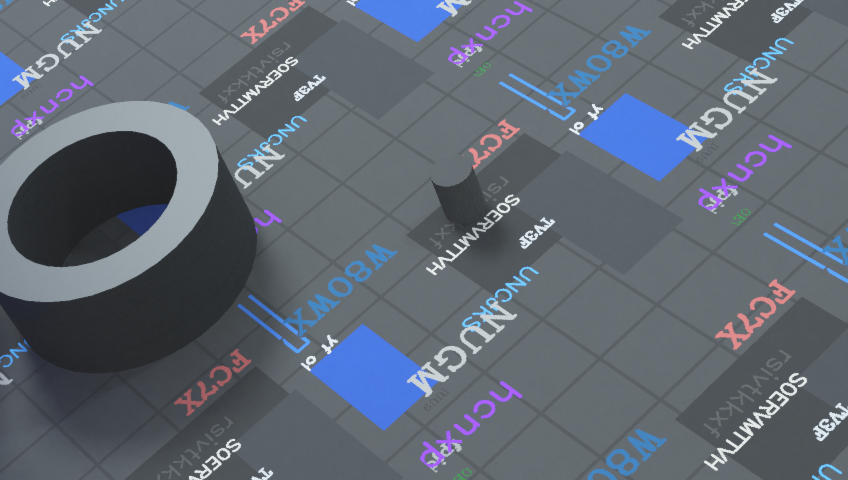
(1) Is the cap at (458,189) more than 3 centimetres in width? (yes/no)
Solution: no
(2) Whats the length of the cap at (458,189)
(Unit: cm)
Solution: close to 3 centimetres
